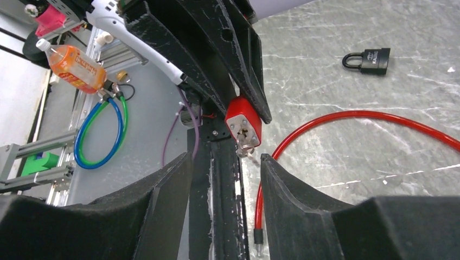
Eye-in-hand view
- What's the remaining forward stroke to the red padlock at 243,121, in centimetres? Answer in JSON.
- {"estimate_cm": 3.1}
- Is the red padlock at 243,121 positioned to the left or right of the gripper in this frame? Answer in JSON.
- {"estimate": "right"}
